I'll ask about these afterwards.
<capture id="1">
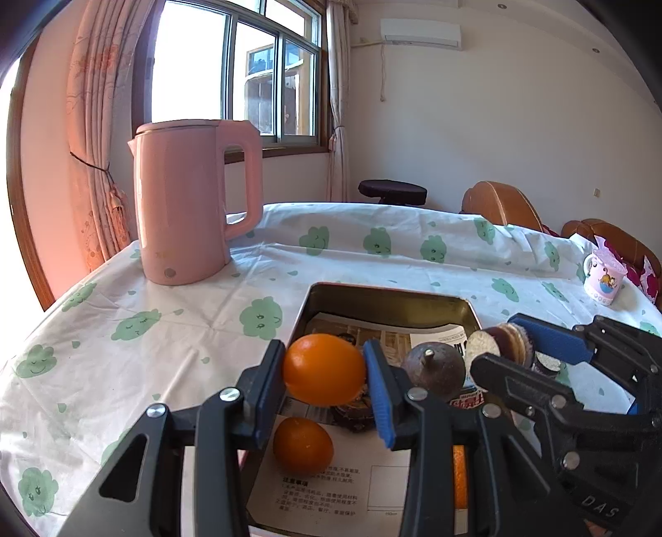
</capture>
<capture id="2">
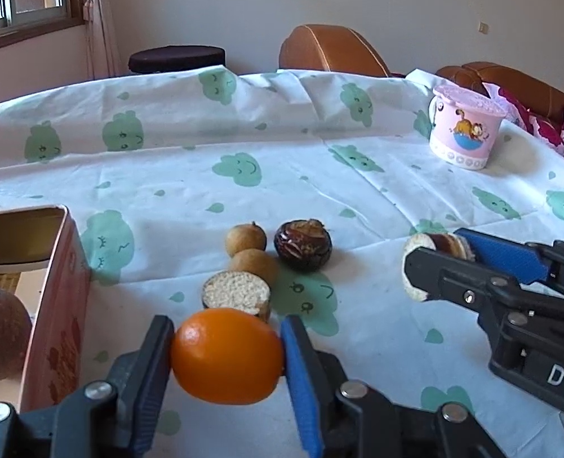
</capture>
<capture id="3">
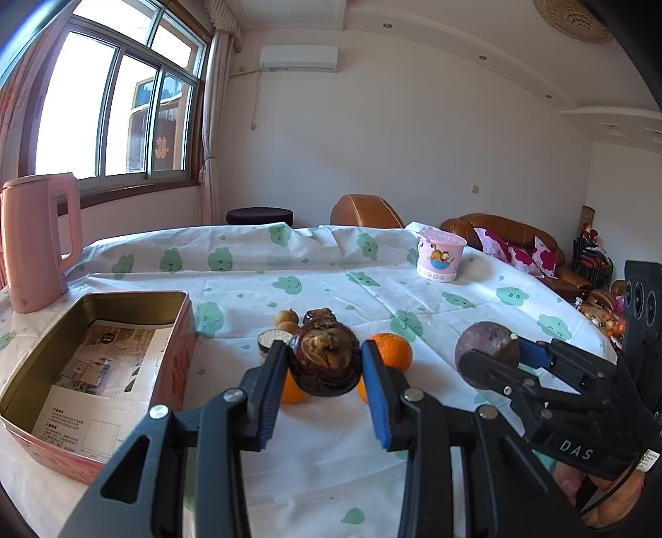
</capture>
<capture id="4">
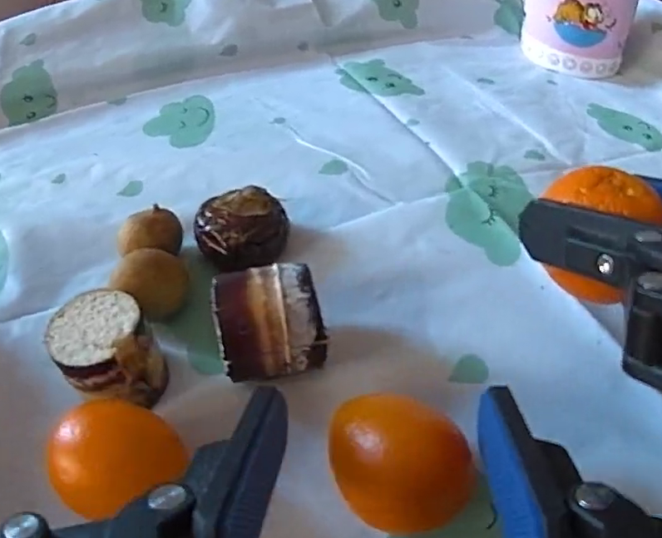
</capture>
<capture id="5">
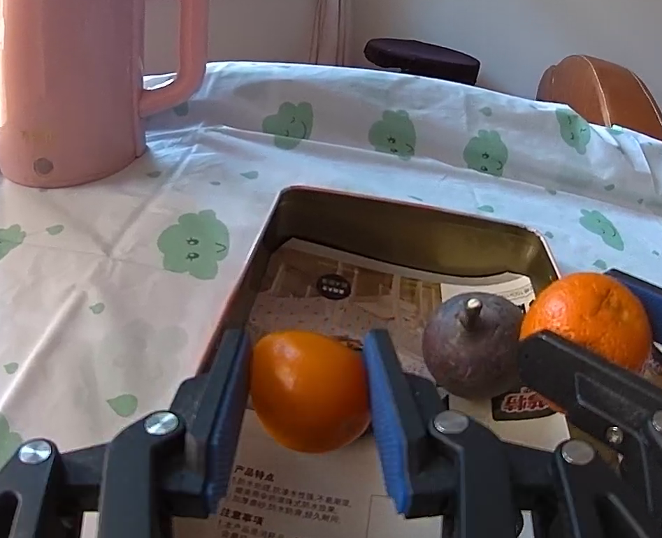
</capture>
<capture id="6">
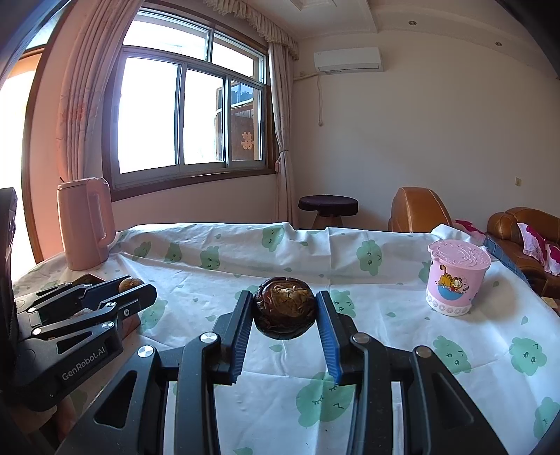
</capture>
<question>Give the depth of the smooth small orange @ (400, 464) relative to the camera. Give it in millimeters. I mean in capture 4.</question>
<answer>108 mm</answer>
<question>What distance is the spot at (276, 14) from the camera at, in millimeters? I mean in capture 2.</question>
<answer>2071 mm</answer>
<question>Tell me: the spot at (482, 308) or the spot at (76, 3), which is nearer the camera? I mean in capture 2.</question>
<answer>the spot at (482, 308)</answer>
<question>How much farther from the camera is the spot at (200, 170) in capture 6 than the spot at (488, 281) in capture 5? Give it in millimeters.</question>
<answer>1314 mm</answer>
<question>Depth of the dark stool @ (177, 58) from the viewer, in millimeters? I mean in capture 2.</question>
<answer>1727 mm</answer>
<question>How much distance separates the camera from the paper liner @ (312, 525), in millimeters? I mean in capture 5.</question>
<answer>133 mm</answer>
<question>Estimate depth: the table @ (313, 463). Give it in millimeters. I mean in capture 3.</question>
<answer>132 mm</answer>
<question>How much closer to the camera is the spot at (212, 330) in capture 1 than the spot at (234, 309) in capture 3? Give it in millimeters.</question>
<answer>64 mm</answer>
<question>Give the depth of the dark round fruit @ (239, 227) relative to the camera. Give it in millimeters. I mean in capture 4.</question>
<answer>184 mm</answer>
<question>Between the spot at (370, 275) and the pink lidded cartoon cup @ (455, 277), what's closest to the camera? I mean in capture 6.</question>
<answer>the pink lidded cartoon cup @ (455, 277)</answer>
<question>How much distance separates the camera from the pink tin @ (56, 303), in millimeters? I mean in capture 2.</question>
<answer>126 mm</answer>
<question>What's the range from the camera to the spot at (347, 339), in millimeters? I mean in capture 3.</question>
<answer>118 mm</answer>
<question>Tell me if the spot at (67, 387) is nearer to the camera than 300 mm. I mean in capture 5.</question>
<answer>yes</answer>
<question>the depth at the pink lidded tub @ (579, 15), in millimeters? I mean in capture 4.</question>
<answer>300 mm</answer>
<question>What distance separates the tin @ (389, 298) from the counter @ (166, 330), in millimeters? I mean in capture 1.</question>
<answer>226 mm</answer>
